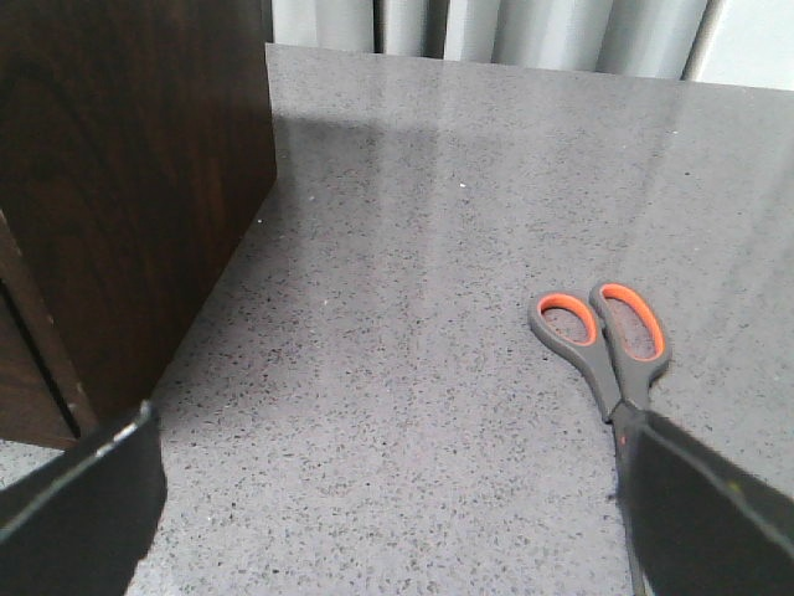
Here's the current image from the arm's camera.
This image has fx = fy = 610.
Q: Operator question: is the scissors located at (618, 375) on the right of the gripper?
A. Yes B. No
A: A
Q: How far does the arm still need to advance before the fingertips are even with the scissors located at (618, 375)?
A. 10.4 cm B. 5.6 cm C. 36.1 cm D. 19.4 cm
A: D
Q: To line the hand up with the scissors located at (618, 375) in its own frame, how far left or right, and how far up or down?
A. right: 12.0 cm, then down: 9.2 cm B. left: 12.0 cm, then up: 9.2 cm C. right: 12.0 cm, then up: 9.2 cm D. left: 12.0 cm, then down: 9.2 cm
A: A
